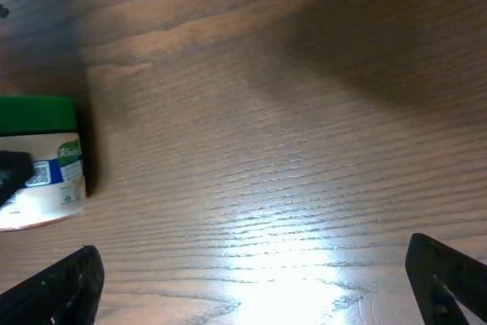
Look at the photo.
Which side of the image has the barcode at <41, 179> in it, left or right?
left

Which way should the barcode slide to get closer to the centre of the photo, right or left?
right

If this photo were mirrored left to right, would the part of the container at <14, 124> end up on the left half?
no

